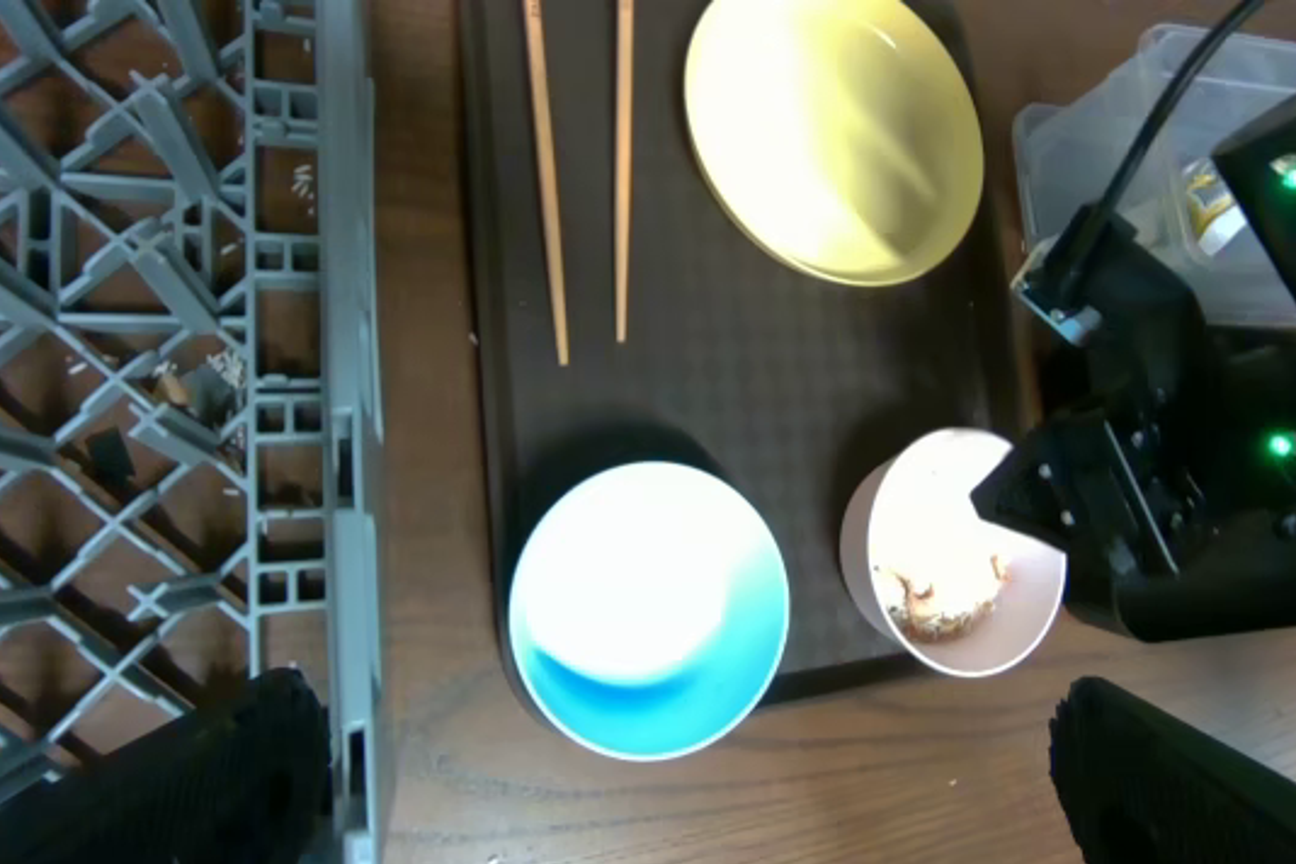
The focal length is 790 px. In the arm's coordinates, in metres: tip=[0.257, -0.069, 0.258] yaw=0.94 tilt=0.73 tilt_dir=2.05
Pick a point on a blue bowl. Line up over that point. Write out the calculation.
Blue bowl: at (651, 583)
Spot straight below the gripper: (457, 618)
Error right in the image ≈ 0.086 m
Error up in the image ≈ 0.016 m
Image right, in the arm's axes = (cos(yaw), sin(yaw)) = (cos(0.94), sin(0.94)) = (0.590, 0.808)
Image up, in the arm's axes = (-sin(yaw), cos(yaw)) = (-0.808, 0.590)
Move = error right × image right + error up × image up = 0.086 × (0.590, 0.808) + 0.016 × (-0.808, 0.590) = (0.038, 0.079) m
Goal = tip + move = (0.257, -0.069) + (0.038, 0.079) = (0.295, 0.010) m
Length of the move = √(0.038² + 0.079²) = 0.088 m
Lined up before the move (within 0.02 m)? 0.088 ≥ 0.02, so no
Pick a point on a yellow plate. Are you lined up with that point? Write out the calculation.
Yellow plate: at (831, 105)
Spot straight below the gripper: (457, 618)
Error right in the image ≈ 0.185 m
Error up in the image ≈ 0.281 m
Image right, in the arm's axes = (cos(yaw), sin(yaw)) = (cos(0.94), sin(0.94)) = (0.590, 0.808)
Image up, in the arm's axes = (-sin(yaw), cos(yaw)) = (-0.808, 0.590)
Move = error right × image right + error up × image up = 0.185 × (0.590, 0.808) + 0.281 × (-0.808, 0.590) = (-0.118, 0.315) m
Goal = tip + move = (0.257, -0.069) + (-0.118, 0.315) = (0.139, 0.246) m
Length of the move = √((-0.118)² + 0.315²) = 0.336 m
Lined up (within 0.02 m)? 0.336 ≥ 0.02, so no
